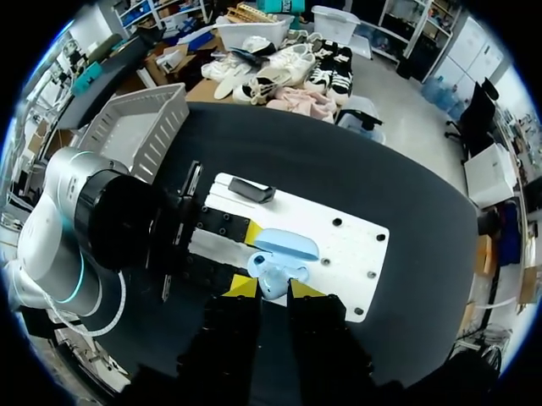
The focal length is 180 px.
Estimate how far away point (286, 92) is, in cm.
56.3
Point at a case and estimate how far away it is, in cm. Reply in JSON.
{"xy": [284, 247], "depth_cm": 12.1}
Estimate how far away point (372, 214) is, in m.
0.27
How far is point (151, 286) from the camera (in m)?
0.12
